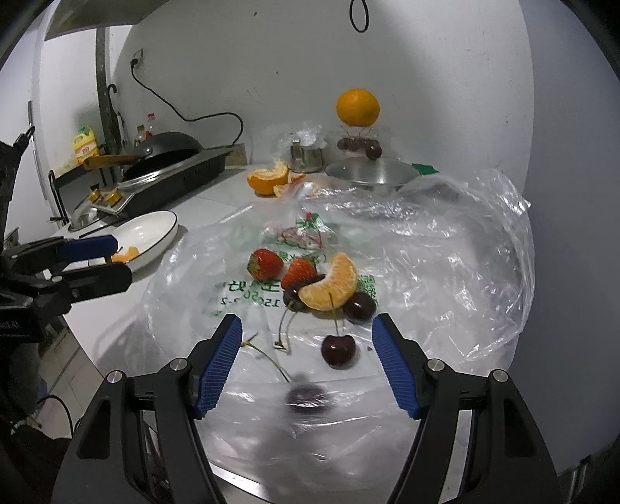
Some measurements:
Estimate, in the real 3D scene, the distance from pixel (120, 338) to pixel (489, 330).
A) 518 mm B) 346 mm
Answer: B) 346 mm
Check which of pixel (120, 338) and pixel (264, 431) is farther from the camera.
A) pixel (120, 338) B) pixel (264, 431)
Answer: A) pixel (120, 338)
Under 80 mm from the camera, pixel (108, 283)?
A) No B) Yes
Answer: A) No
